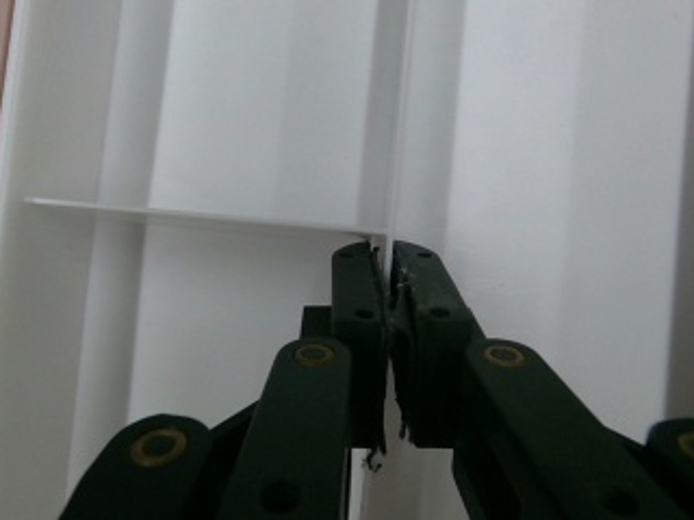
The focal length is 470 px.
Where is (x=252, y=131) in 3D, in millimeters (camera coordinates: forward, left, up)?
(167, 34, 46)

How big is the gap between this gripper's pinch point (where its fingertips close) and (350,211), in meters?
0.06

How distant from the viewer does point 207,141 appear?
16.7 centimetres

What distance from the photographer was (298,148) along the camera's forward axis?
0.17 m

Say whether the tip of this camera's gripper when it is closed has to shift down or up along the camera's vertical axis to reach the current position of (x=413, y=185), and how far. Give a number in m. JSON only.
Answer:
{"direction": "up", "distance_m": 0.034}

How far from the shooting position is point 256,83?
6.57 inches

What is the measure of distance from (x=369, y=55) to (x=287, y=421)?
14.0 cm

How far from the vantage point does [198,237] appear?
6.58 inches

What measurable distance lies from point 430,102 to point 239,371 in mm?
116

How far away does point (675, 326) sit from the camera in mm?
162

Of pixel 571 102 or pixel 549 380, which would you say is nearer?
pixel 549 380

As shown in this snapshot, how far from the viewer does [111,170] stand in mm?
168

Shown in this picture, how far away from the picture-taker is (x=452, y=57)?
164mm

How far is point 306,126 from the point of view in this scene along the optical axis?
16.7 centimetres

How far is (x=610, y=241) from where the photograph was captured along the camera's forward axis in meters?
0.16

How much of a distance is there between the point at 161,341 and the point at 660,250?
6.97 inches

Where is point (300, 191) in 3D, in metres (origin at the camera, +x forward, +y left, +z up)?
(0.167, 0.016, 0.024)

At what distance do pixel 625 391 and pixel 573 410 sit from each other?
0.12 metres

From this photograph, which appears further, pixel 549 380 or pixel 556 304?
pixel 556 304

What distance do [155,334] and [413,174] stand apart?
0.11m

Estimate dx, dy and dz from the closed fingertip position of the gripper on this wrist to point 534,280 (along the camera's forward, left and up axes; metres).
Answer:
(0.051, -0.057, 0.000)

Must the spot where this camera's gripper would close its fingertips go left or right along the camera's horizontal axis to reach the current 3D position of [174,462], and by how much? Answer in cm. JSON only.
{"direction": "left", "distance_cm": 2.9}

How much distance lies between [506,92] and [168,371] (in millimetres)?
155

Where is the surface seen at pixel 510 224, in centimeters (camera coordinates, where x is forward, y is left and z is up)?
(16.5, -5.7, 1.3)

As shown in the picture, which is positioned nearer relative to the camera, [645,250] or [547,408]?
[547,408]
